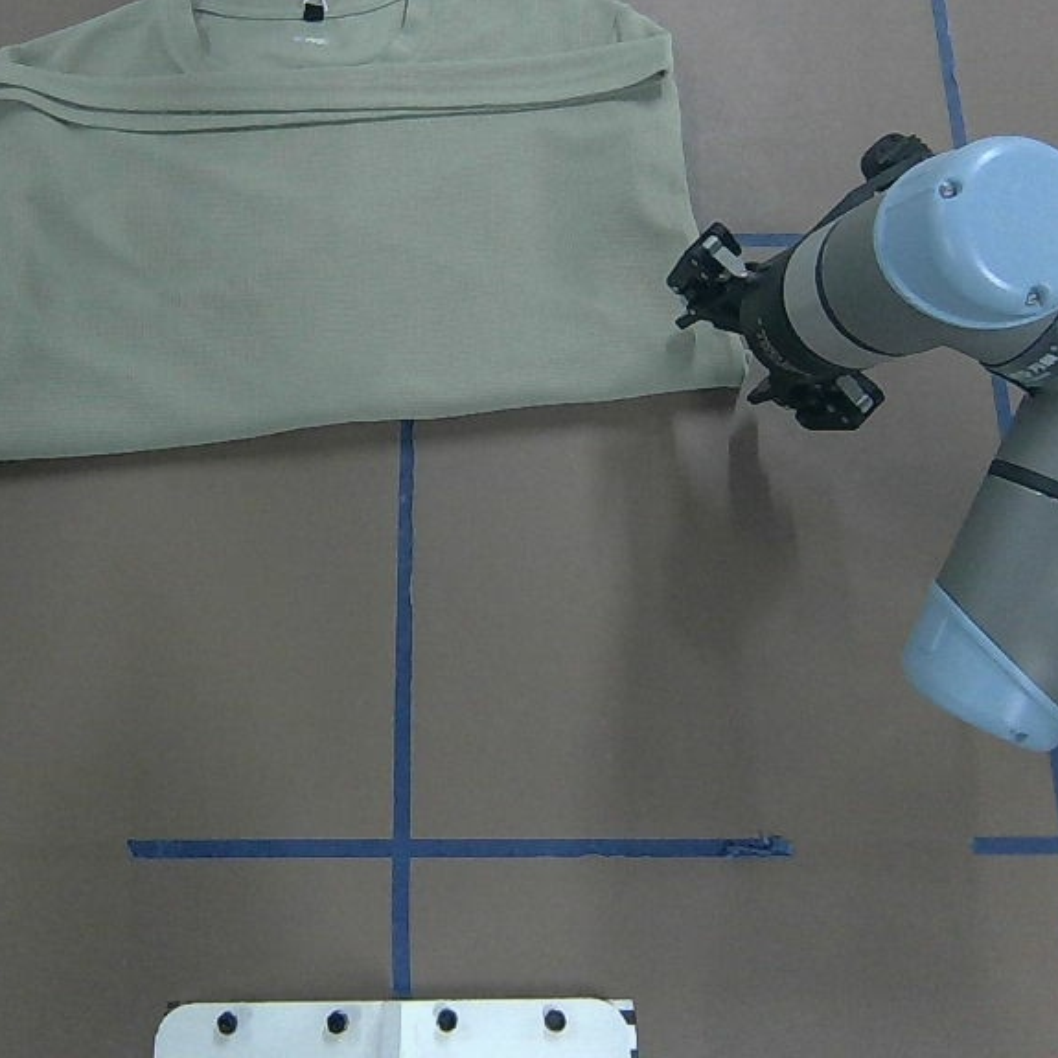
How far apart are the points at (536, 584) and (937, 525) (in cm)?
26.2
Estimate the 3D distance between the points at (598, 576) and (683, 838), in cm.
16.3
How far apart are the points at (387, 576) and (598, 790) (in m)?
0.182
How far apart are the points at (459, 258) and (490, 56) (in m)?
0.168
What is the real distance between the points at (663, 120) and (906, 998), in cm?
57.9
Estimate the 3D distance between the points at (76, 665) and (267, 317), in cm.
25.5
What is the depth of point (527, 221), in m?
0.897
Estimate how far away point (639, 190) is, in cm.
89.0
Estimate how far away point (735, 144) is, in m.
0.930
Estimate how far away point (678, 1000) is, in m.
0.731
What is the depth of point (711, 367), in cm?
84.0
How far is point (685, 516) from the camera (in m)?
0.830
